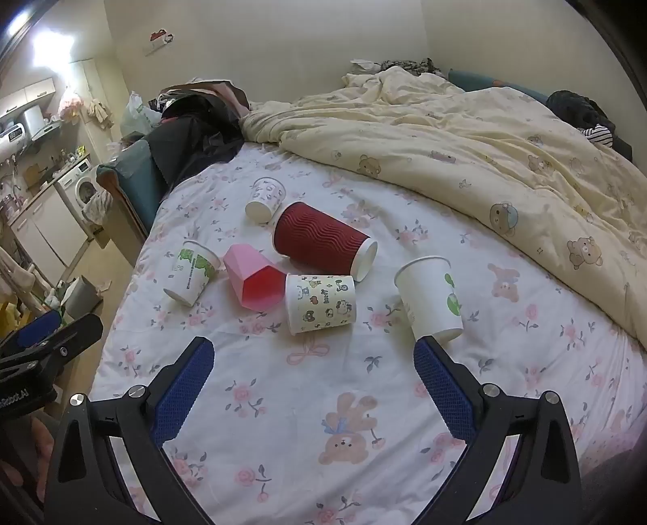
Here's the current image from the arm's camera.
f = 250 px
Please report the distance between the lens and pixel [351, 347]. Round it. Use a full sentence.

The distance between the lens and pixel [351, 347] is 26 centimeters.

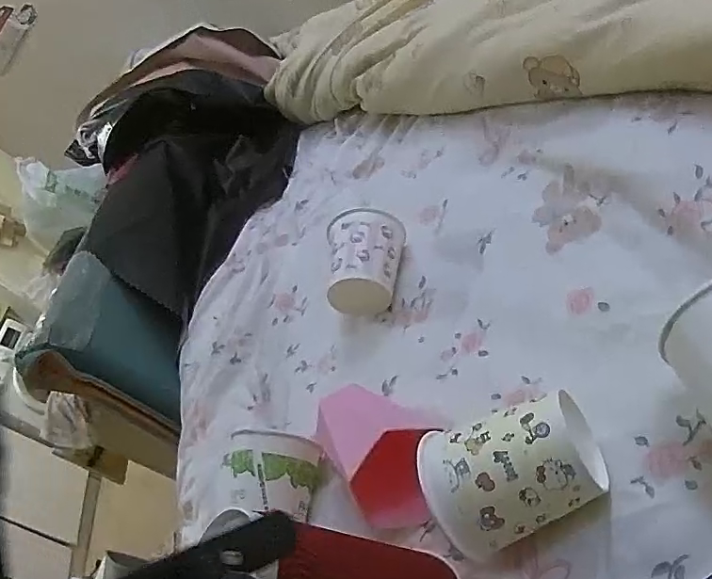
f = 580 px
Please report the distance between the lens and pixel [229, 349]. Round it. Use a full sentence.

The distance between the lens and pixel [229, 349] is 64 centimeters.

